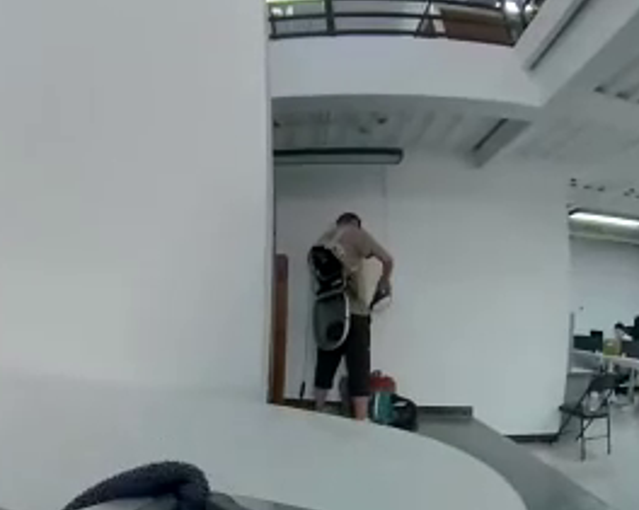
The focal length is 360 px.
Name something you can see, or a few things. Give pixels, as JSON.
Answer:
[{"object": "tabletop", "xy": [223, 431]}]

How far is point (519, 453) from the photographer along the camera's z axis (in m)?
2.64

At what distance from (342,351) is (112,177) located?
251.5cm

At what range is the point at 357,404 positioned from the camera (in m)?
2.88

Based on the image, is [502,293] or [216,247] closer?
[216,247]

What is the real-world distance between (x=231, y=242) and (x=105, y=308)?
0.33 m

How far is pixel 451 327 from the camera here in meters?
3.69

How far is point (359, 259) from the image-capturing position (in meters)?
2.98

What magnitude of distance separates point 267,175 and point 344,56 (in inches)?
83.67

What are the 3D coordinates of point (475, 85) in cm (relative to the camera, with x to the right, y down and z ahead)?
(110.6, -116.0, 254.0)

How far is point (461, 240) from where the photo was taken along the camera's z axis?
150.10 inches

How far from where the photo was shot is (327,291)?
3028 millimetres

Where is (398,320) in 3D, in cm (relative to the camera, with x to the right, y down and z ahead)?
(78.2, 62.1, 366.4)

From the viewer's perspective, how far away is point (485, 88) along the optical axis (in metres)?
2.54

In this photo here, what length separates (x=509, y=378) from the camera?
364.6 centimetres

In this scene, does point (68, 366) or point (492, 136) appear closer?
point (68, 366)

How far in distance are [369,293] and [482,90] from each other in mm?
1671

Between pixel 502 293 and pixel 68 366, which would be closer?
pixel 68 366
